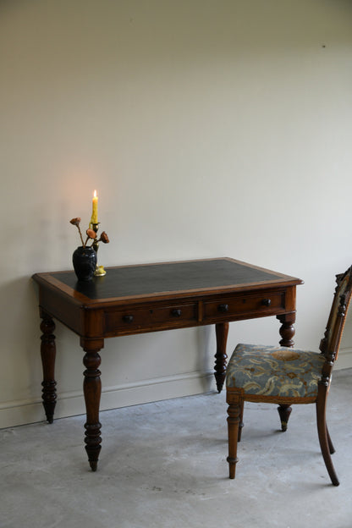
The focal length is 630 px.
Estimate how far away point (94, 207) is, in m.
3.00
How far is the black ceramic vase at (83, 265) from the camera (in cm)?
288.9
